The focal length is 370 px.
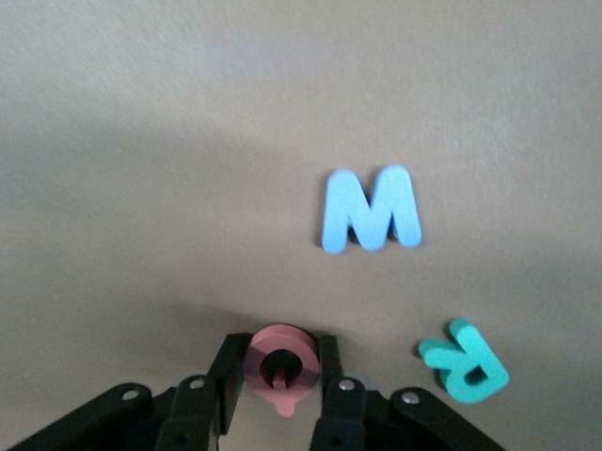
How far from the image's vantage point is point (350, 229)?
14.7 centimetres

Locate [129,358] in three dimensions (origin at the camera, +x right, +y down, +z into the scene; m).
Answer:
(-0.077, 0.057, 0.159)

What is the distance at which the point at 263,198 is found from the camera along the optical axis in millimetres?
145

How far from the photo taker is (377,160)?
14.2cm

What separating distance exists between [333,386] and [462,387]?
0.228ft

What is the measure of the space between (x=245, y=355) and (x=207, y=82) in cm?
10.9

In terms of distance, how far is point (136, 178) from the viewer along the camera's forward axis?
14.3 centimetres

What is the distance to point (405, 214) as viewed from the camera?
0.454 feet

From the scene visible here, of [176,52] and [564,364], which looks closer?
[176,52]

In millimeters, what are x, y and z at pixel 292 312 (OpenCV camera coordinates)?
(-5, 35, 154)

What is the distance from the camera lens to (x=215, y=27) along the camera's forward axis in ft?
0.43

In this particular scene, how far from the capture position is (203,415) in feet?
0.31

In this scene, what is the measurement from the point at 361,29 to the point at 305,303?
10.8cm

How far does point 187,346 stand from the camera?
0.516 ft

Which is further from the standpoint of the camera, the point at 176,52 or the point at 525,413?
the point at 525,413

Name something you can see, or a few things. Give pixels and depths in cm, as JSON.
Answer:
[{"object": "red letter", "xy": [281, 366], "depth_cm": 15.9}]

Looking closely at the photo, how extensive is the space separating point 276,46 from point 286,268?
0.09m
